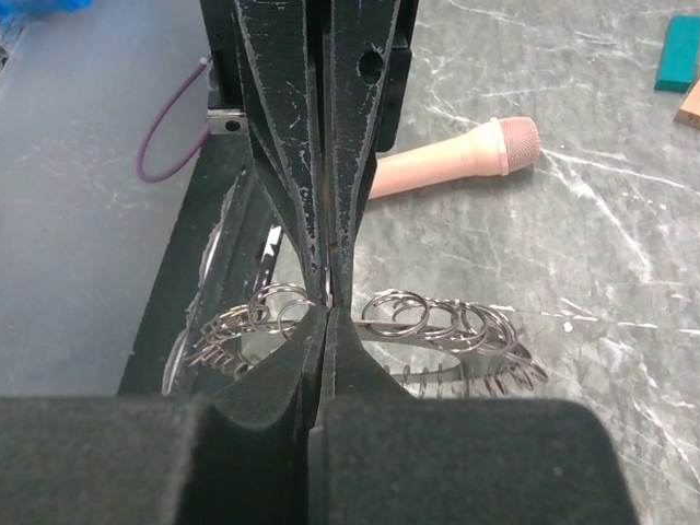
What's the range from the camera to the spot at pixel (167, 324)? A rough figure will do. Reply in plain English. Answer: The distance between the lens and the spot at pixel (167, 324) is 17 inches.
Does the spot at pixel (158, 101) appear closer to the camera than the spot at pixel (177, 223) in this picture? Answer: No
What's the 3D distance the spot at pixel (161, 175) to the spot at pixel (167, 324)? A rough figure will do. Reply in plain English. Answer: The actual distance between the spot at pixel (161, 175) and the spot at pixel (167, 324) is close to 7 inches.
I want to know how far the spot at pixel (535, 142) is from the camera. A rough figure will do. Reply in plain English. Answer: In camera coordinates, the spot at pixel (535, 142) has a depth of 15 inches.
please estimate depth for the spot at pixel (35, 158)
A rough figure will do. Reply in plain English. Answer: The estimated depth of the spot at pixel (35, 158) from the camera is 23 inches.
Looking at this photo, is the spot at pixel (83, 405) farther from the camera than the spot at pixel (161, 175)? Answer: No
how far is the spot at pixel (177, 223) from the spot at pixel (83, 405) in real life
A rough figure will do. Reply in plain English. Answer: The spot at pixel (177, 223) lies at a distance from the spot at pixel (83, 405) of about 19 inches.
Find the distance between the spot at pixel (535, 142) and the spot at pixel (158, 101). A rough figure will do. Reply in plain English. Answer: The direct distance between the spot at pixel (535, 142) and the spot at pixel (158, 101) works out to 17 inches.
